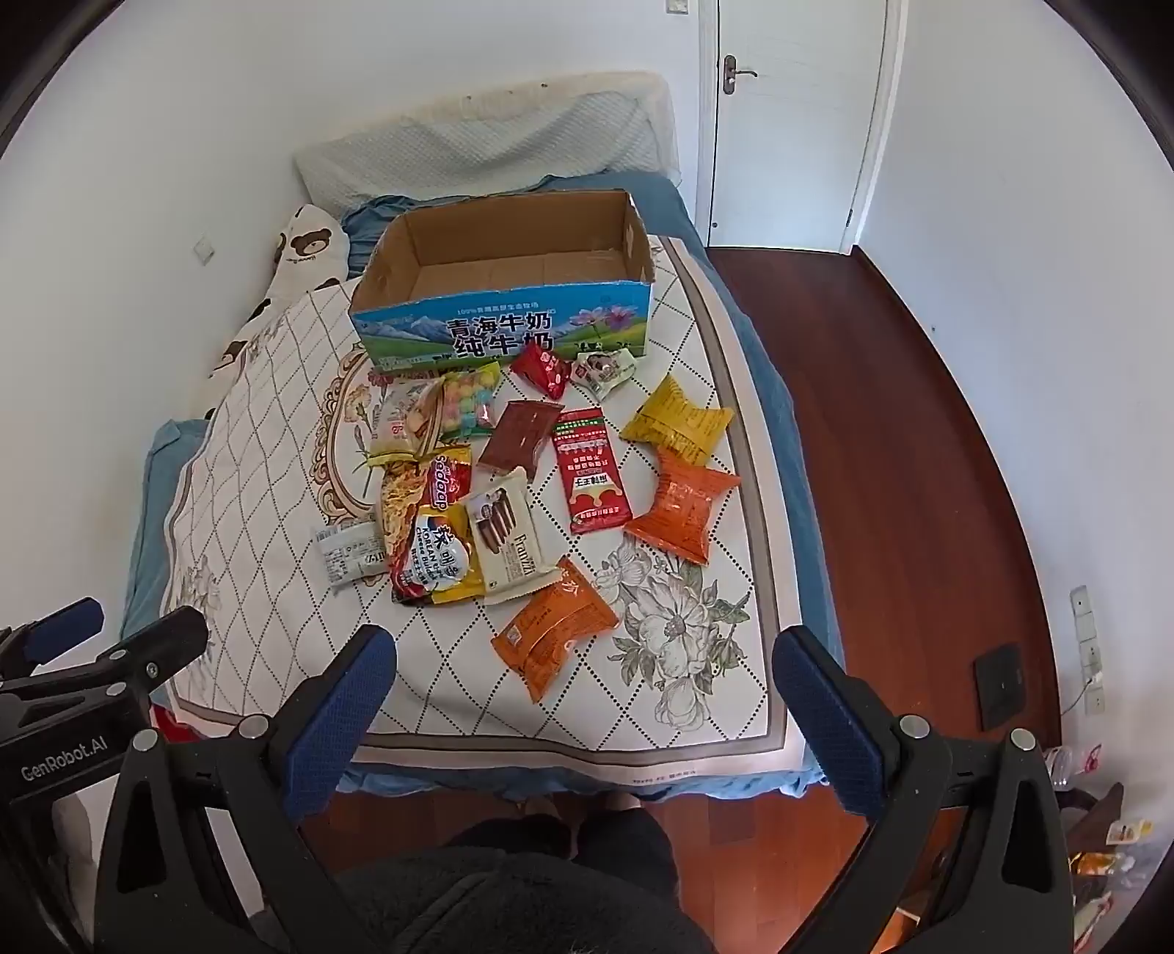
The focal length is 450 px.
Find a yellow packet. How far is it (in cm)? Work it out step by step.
Position in the image: (679, 419)
Edge pixels: (642, 404), (717, 443)
Size in the image = sqrt((717 - 642)^2 + (443 - 404)^2) = 85 px
True size ≈ 7.2 cm
Depth = focal length * true size / size in the image = 450 * 7.2 / 85 = 38.1 cm
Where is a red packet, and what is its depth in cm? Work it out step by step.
Position in the image: (591, 470)
Edge pixels: (561, 475), (617, 464)
Size in the image = sqrt((617 - 561)^2 + (475 - 464)^2) = 57 px
True size ≈ 4.8 cm
Depth = focal length * true size / size in the image = 450 * 4.8 / 57 = 37.9 cm
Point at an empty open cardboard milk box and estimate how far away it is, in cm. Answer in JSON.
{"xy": [507, 301], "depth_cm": 36.0}
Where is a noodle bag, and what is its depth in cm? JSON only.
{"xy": [430, 529], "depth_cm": 35.7}
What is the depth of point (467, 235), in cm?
50.2
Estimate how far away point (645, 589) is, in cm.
33.5
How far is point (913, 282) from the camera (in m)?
1.284
